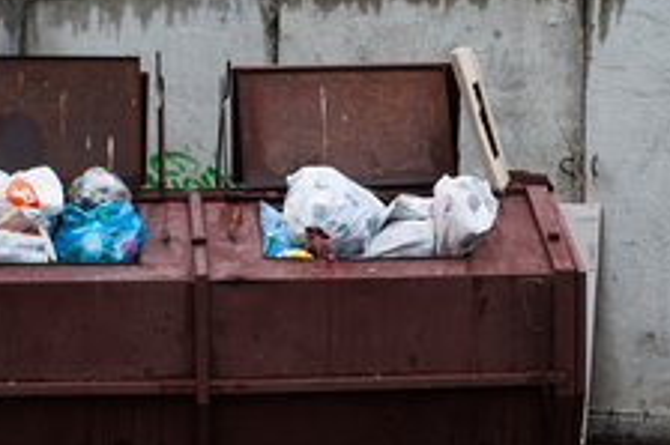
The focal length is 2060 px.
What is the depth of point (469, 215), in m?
8.602
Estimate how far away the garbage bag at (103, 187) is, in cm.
888.3
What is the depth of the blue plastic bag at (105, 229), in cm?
854.7
